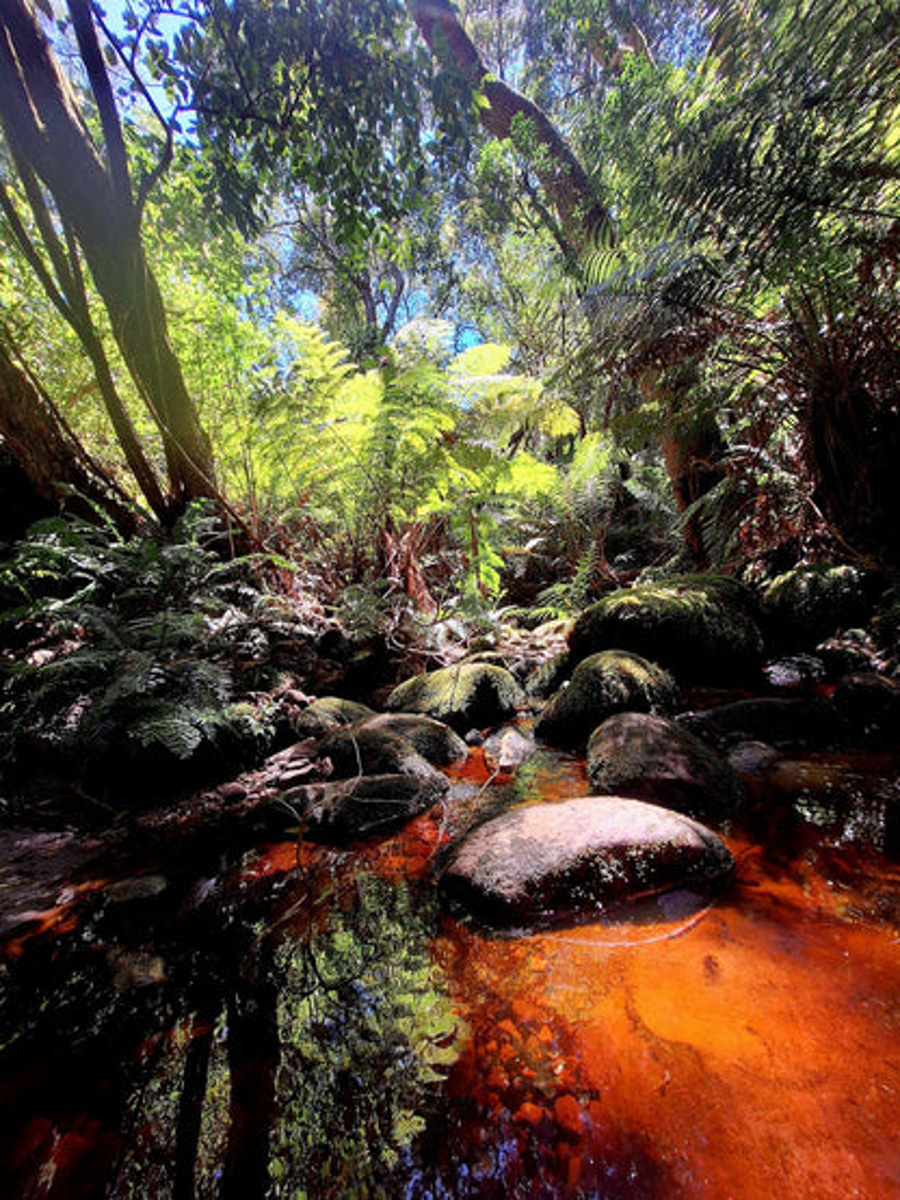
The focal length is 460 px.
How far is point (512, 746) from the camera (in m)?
2.38
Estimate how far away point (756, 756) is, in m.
1.91
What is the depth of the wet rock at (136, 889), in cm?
146.0
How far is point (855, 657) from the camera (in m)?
2.69
